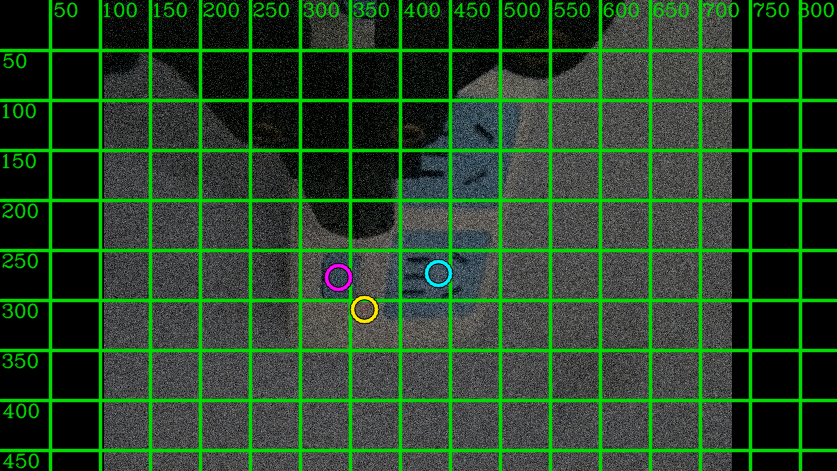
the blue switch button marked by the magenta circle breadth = 11 mm
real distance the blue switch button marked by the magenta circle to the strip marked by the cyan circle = 33 mm
